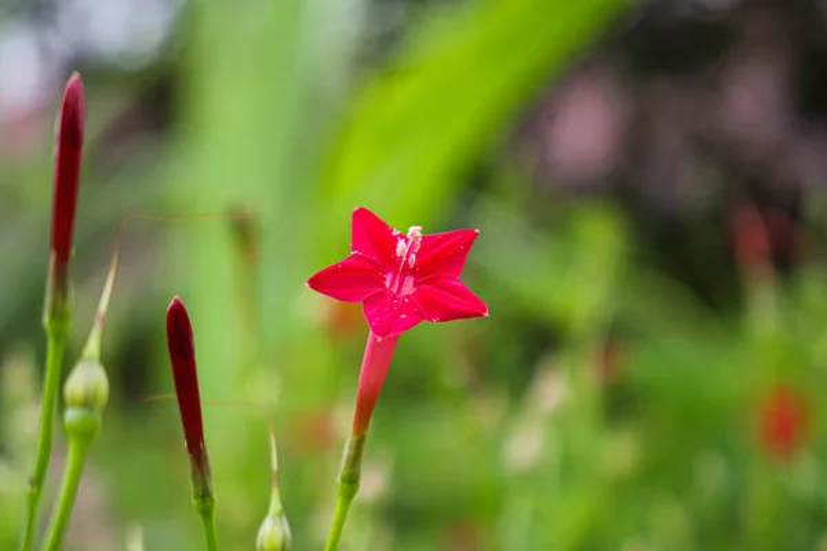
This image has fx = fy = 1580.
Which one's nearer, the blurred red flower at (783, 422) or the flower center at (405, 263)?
Going with the flower center.
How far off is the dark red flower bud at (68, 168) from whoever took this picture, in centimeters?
19.6 centimeters from the camera.
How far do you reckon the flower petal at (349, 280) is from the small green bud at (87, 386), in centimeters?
That's roughly 3.3 centimeters.
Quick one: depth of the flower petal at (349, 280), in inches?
It's about 7.4 inches away.
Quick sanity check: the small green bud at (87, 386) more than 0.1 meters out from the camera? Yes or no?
yes
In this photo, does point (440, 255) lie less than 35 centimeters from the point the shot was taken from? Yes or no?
yes
